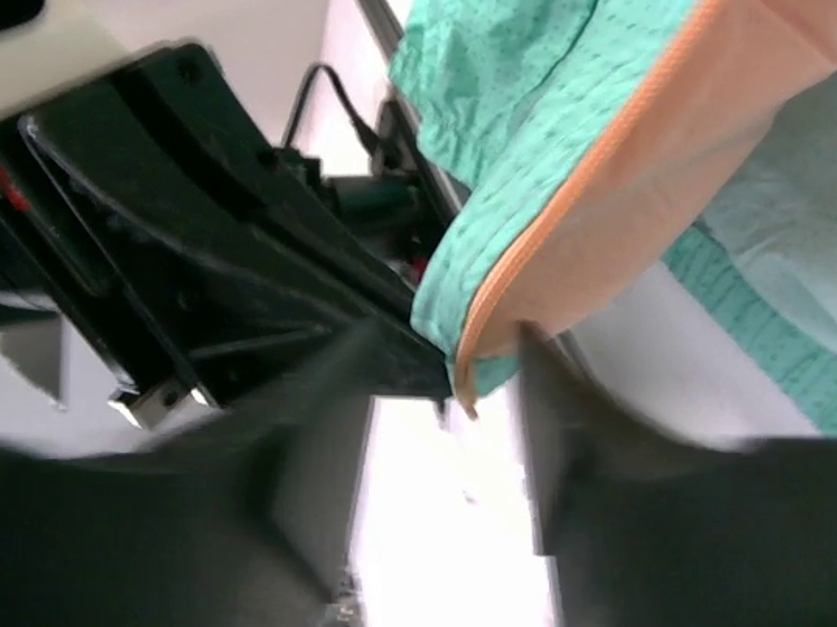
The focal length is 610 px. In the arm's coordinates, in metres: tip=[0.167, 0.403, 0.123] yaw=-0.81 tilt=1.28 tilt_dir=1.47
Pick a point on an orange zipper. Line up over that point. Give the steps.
Orange zipper: pixel (515, 260)
Spot straight below the gripper: (745, 309)
Error right in the picture ≈ 0.022 m (as if seen from straight overhead; perspective puts the point's pixel left of the landing spot)
Error up in the picture ≈ 0.019 m
Picture right, in the arm's axes = (cos(yaw), sin(yaw)) = (cos(-0.81), sin(-0.81)) = (0.689, -0.724)
Picture up, in the arm's axes = (-sin(yaw), cos(yaw)) = (0.724, 0.689)
Move = error right * picture right + error up * picture up = 0.022 * (0.689, -0.724) + 0.019 * (0.724, 0.689) = (0.029, -0.003) m
Target = tip + move = (0.167, 0.403) + (0.029, -0.003) = (0.196, 0.400) m
Length of the move = sqrt(0.029^2 + (-0.003)^2) = 0.029 m
Already lined up (within 0.02 m)? 0.029 >= 0.02, so no
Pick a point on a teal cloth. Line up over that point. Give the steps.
Teal cloth: pixel (534, 35)
Spot straight below the gripper: (745, 309)
Error right in the picture ≈ -0.093 m
Error up in the picture ≈ 0.107 m
Picture right, in the arm's axes = (cos(yaw), sin(yaw)) = (cos(-0.81), sin(-0.81)) = (0.689, -0.724)
Picture up, in the arm's axes = (-sin(yaw), cos(yaw)) = (0.724, 0.689)
Move = error right * picture right + error up * picture up = -0.093 * (0.689, -0.724) + 0.107 * (0.724, 0.689) = (0.013, 0.141) m
Target = tip + move = (0.167, 0.403) + (0.013, 0.141) = (0.180, 0.544) m
Length of the move = sqrt(0.013^2 + 0.141^2) = 0.142 m
Already lined up (within 0.02 m)? 0.142 >= 0.02, so no
